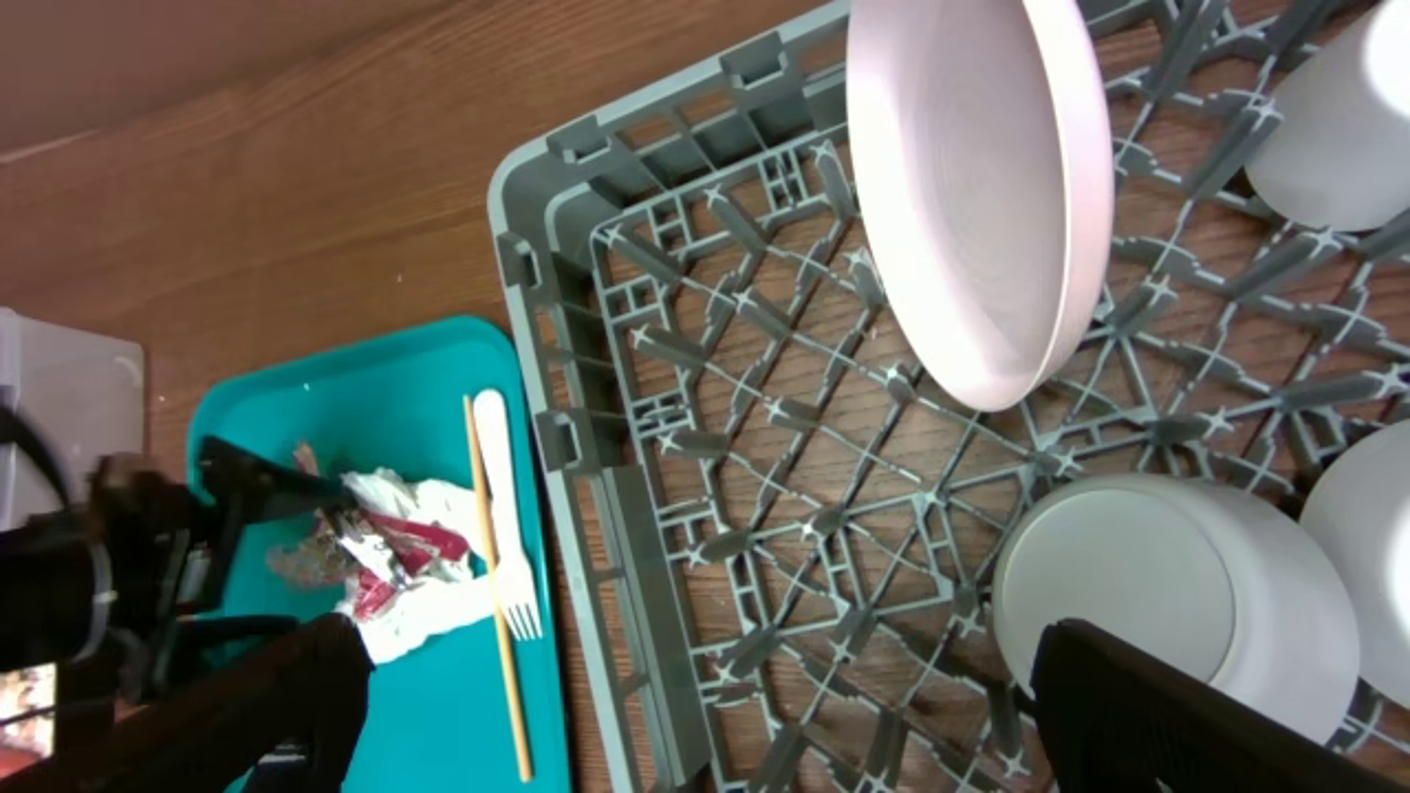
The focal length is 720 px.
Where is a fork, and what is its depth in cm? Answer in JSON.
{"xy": [492, 417], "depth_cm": 45.8}
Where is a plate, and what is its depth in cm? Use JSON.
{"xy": [977, 98], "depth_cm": 25.9}
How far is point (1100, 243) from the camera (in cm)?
18.8
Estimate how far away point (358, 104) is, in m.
0.54
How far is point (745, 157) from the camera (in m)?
0.41
